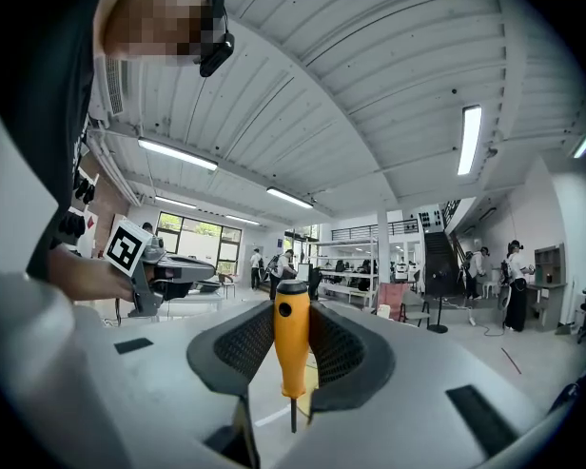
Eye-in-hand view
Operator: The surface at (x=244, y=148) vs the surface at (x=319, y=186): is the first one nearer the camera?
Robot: yes
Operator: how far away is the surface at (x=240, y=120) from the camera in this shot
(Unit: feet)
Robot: 5.0 feet
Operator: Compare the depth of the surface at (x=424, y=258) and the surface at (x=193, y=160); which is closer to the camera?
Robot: the surface at (x=193, y=160)
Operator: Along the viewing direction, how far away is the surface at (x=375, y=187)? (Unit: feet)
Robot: 9.3 feet
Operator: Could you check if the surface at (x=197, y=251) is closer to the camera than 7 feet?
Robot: no
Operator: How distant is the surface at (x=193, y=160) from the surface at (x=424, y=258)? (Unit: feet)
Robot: 20.6 feet
